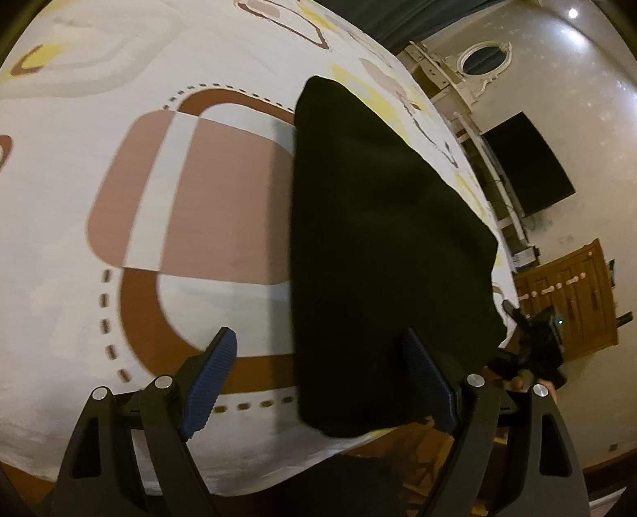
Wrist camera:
Could you estimate how far the black pants at (379, 236) is from the camera? [centimetres] Answer in JSON.

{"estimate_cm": 13.7}

Could you estimate how far point (344, 77) is from the camera? [centimetres] Answer in JSON.

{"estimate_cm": 35.6}

Could you estimate how far the bed at (235, 64) is from the camera? [centimetres] Answer in JSON.

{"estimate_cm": 19.4}

Could you estimate how far point (497, 164) is from the camera? [centimetres] Answer in JSON.

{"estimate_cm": 151.0}

Could you estimate how far point (242, 175) is from the camera? [centimetres] Answer in JSON.

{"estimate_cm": 15.1}

